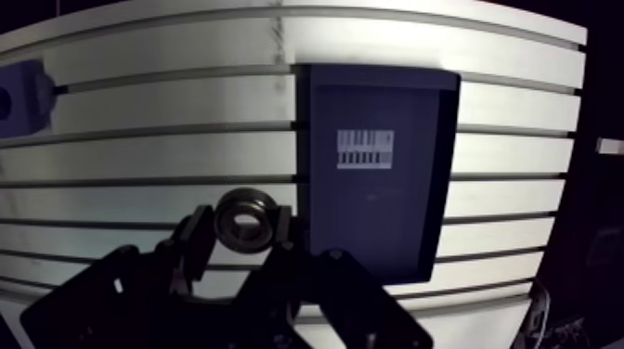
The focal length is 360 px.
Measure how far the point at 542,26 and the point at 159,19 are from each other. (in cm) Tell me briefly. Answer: Best guess: 36.8 centimetres.
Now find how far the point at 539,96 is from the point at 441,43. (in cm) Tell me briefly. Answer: 12.8 centimetres
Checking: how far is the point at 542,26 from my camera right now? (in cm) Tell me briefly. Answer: Close to 27.5 centimetres.
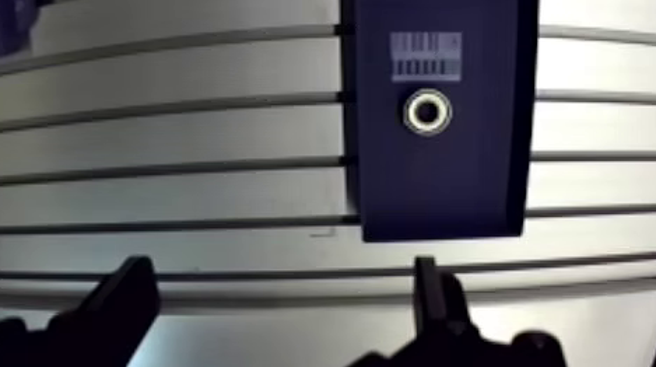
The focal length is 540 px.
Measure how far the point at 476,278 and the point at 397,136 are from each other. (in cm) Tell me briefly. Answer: Best guess: 14.9 centimetres.
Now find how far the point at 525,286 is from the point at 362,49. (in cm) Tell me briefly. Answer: 25.1 centimetres
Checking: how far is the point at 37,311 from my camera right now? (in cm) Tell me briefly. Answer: Close to 46.6 centimetres.
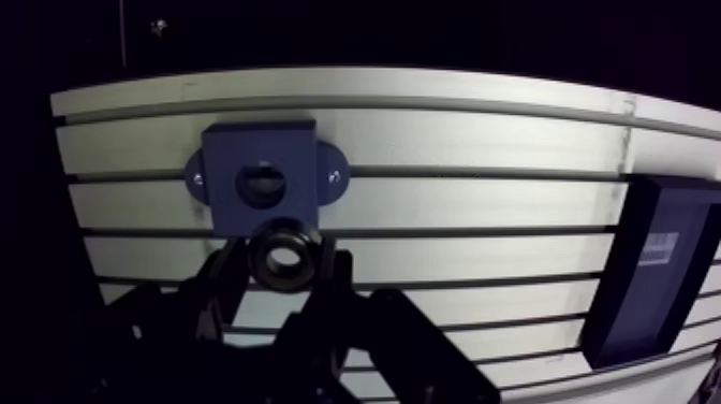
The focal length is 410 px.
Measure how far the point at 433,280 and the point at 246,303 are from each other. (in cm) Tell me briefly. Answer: Best guess: 16.2 centimetres.
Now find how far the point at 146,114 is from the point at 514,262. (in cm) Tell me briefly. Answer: 31.9 centimetres
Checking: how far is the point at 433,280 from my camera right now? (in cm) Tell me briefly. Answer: Close to 34.4 centimetres.
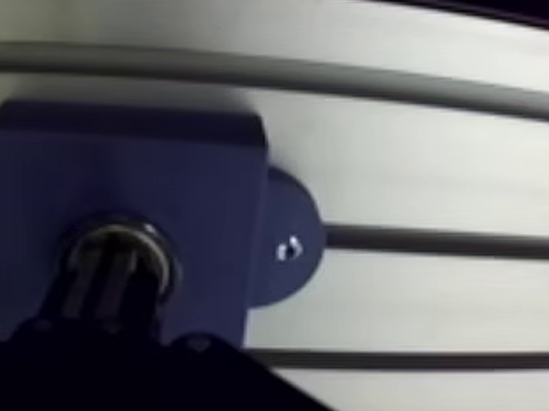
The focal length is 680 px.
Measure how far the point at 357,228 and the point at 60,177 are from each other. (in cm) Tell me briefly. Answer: Best guess: 9.7 centimetres.
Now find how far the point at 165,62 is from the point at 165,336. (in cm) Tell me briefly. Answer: 7.8 centimetres
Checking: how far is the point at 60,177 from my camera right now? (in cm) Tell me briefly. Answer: Close to 16.9 centimetres.
